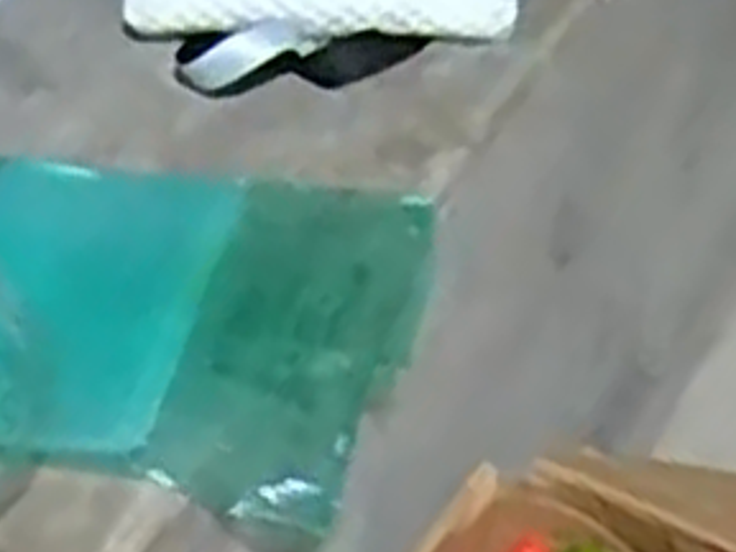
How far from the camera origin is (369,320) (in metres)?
0.818

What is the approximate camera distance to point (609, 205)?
1146 mm

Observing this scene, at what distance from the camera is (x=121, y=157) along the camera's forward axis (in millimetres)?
908

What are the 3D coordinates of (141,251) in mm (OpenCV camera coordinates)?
(-109, -12, 831)

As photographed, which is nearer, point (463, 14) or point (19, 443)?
point (19, 443)

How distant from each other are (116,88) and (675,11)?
42.4 cm

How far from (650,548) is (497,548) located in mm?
78

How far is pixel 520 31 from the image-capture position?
0.956 meters

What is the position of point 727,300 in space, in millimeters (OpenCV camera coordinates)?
(282, 18, 1386)

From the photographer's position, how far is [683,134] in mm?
1296

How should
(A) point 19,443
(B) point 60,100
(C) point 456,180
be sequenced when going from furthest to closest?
(B) point 60,100
(C) point 456,180
(A) point 19,443

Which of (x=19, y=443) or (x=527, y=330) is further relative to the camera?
(x=527, y=330)

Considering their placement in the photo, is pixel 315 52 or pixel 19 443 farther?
pixel 315 52

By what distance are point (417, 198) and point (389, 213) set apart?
18 mm

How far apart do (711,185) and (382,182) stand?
552 millimetres

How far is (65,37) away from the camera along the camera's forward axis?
102.5 centimetres

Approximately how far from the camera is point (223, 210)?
86.1 centimetres

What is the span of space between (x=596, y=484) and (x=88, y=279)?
0.283m

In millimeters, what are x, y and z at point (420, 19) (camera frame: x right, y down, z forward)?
(29, -141, 949)

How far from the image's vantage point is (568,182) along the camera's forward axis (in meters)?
1.072

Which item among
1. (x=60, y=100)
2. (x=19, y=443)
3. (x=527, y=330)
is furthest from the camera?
(x=527, y=330)

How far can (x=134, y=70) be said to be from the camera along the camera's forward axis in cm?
98.2

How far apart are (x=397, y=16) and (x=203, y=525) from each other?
0.333 metres
